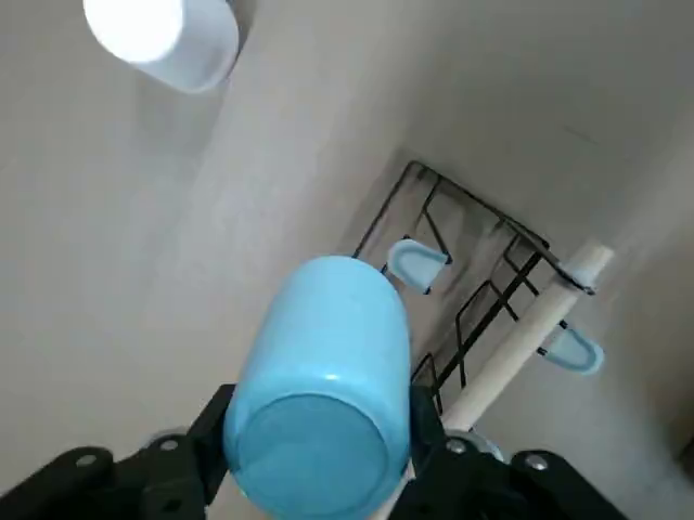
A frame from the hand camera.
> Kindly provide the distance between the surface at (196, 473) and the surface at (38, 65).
about 35.7 cm
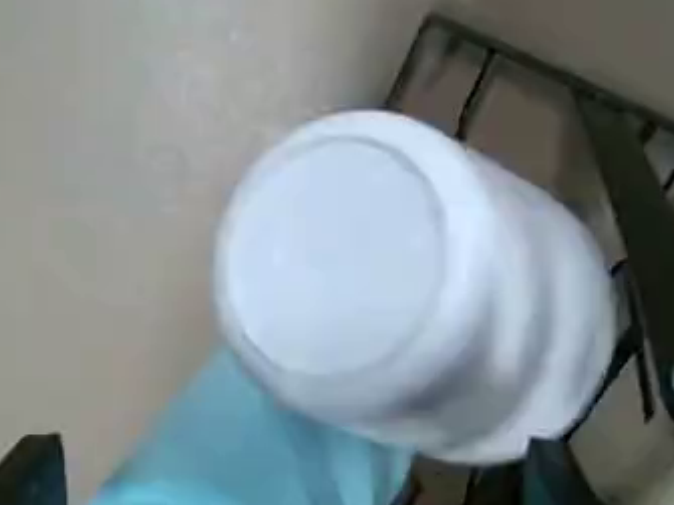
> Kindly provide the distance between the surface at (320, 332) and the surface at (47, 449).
about 5.5 cm
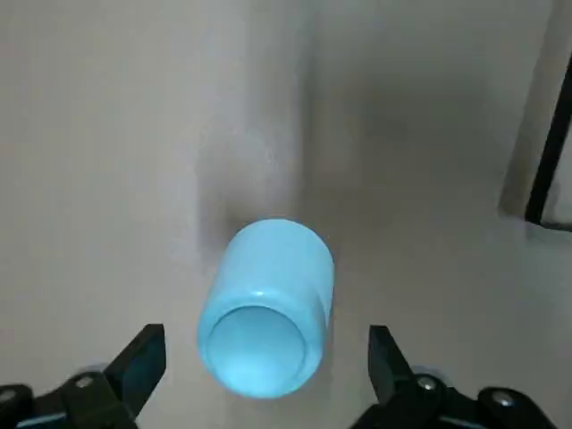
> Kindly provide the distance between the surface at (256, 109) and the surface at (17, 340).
about 23.8 cm
